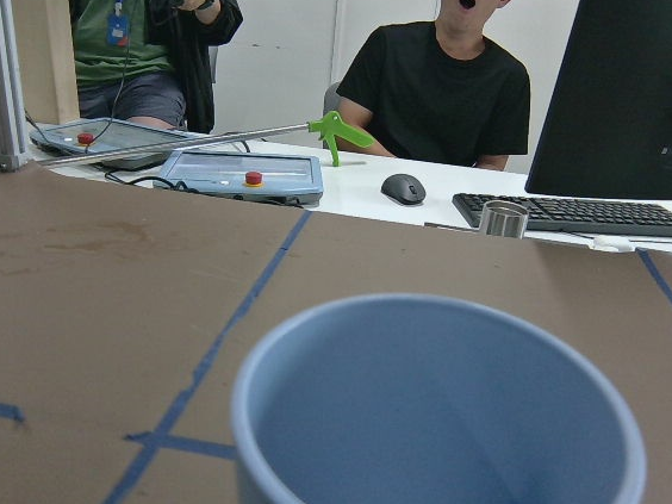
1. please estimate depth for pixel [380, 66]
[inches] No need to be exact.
56 inches from the camera.
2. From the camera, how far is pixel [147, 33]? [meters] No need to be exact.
It's roughly 1.64 meters from the lens.
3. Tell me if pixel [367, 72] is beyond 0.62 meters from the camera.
yes
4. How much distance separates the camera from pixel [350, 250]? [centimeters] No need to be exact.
That's 59 centimeters.
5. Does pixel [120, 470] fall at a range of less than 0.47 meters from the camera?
yes
